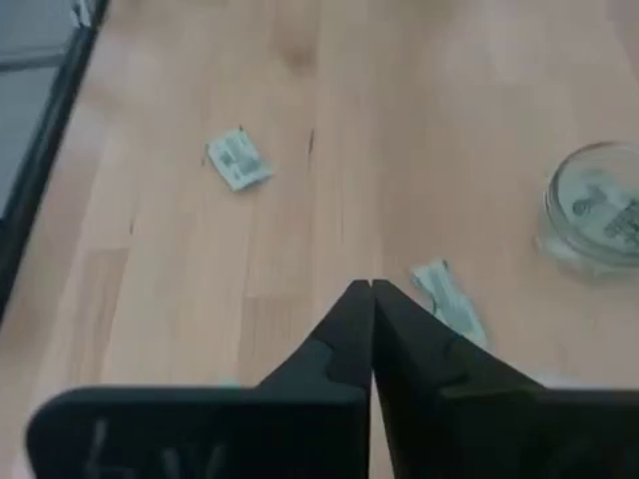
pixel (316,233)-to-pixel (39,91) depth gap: 0.12m
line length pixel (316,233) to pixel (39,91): 0.33m
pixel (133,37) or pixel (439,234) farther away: pixel (133,37)
